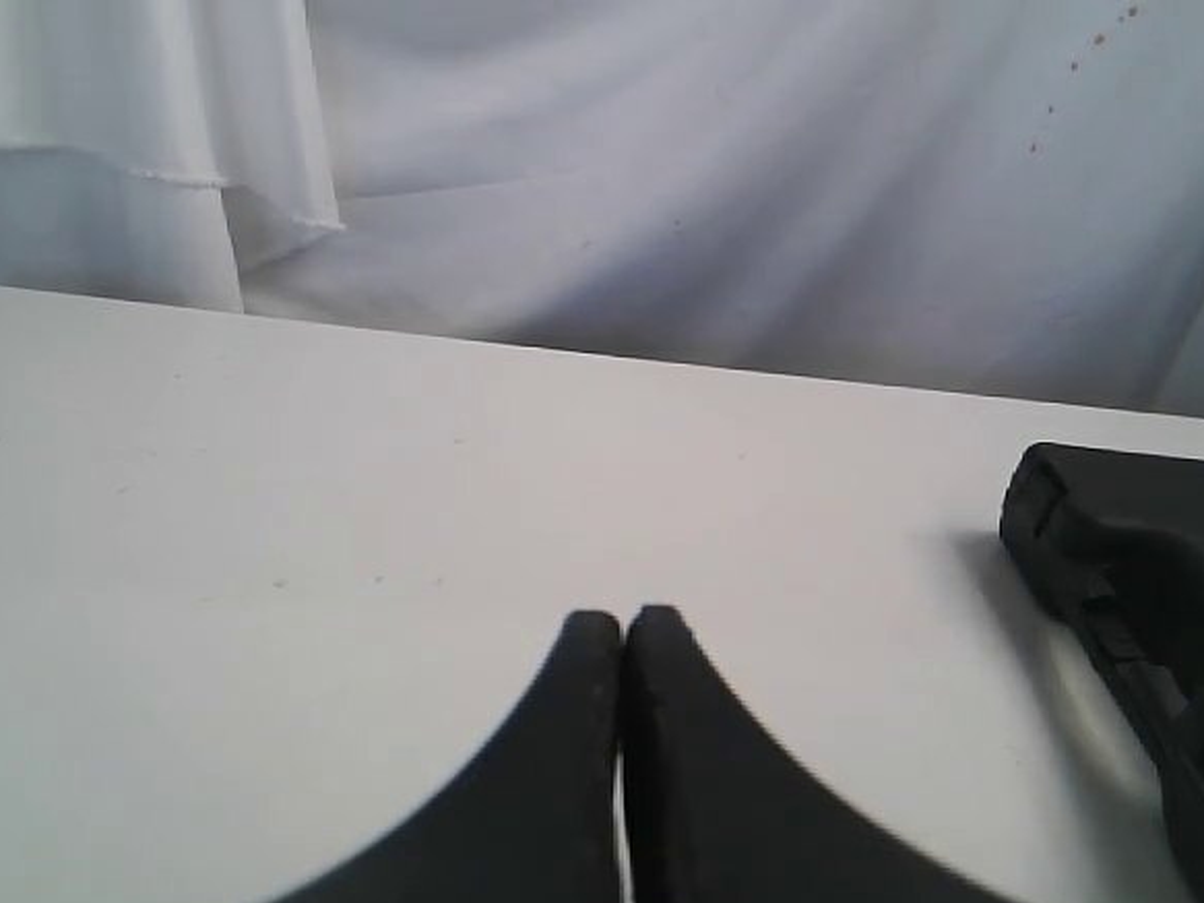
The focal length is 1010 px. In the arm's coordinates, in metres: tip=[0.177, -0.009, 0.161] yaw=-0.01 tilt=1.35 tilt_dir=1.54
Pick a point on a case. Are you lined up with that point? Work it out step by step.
Case: at (1167, 623)
Where the gripper would land if it went straight down: below the image
Error right in the image ~ 0.247 m
Error up in the image ~ 0.235 m
Image right, in the arm's axes = (cos(yaw), sin(yaw)) = (cos(-0.01), sin(-0.01)) = (1.000, -0.010)
Image up, in the arm's axes = (-sin(yaw), cos(yaw)) = (0.010, 1.000)
Move = error right * image right + error up * image up = 0.247 * (1.000, -0.010) + 0.235 * (0.010, 1.000) = (0.249, 0.233) m
Target = tip + move = (0.177, -0.009) + (0.249, 0.233) = (0.426, 0.224) m
Distance to move = sqrt(0.249**2 + 0.233**2) = 0.341 m
Lined up (within 0.02 m)? 0.341 >= 0.02, so no
